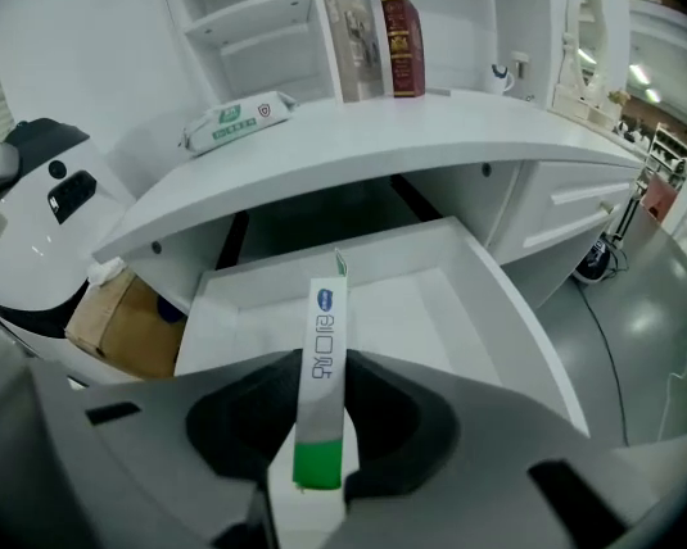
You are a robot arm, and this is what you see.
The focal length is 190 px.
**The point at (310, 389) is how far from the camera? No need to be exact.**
10 cm

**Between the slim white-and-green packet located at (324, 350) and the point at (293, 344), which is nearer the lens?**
the slim white-and-green packet located at (324, 350)

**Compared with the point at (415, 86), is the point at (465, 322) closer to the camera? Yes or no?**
yes

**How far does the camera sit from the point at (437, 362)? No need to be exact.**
18 cm

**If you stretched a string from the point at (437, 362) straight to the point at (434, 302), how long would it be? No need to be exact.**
7 cm

